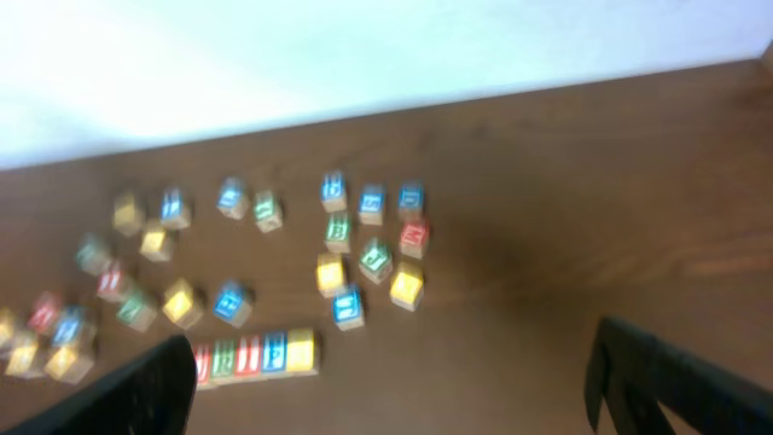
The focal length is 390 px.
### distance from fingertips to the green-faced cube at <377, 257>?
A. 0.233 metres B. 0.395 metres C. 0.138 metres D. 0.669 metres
B

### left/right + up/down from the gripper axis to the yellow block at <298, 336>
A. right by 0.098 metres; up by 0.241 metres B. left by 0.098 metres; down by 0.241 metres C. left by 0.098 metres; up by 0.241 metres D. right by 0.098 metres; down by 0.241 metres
B

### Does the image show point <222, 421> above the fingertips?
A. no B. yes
A

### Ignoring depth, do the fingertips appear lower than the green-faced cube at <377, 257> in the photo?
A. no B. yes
B

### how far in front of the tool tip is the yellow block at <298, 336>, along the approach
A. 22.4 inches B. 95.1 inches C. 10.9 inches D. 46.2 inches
C

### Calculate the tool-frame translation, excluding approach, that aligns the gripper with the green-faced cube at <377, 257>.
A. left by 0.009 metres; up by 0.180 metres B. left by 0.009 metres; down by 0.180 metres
B

